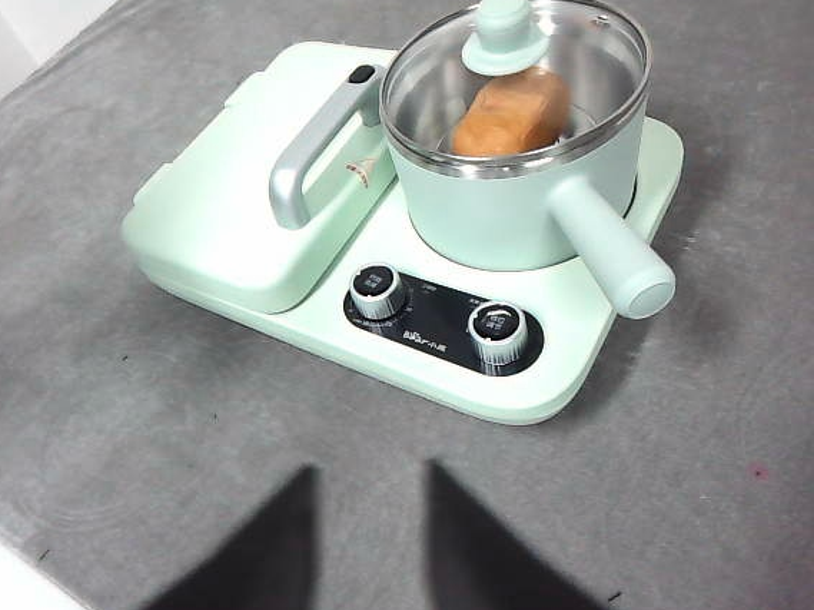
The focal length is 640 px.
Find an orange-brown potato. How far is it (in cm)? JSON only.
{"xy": [520, 113], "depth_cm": 37.4}
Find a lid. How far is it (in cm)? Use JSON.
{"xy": [577, 37], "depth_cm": 39.8}
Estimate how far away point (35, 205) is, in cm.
68.4
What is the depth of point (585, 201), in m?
0.345
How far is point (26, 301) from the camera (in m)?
0.596
